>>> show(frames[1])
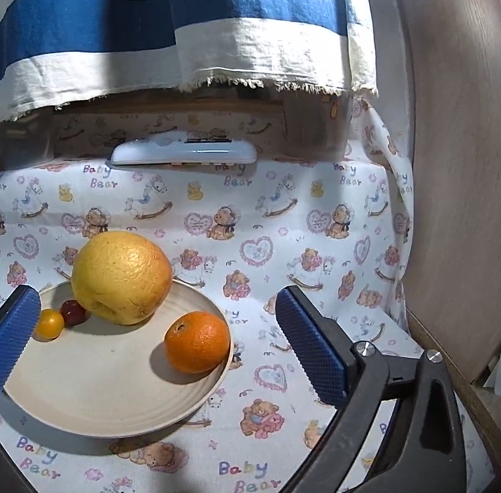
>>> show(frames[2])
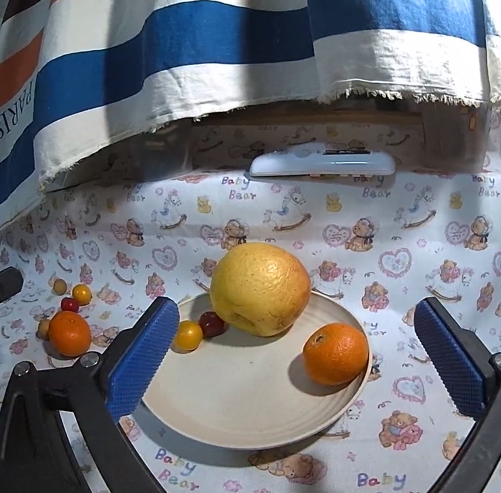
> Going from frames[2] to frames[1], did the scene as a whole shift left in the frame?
yes
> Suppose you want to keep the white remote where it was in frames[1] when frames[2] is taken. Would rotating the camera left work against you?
yes
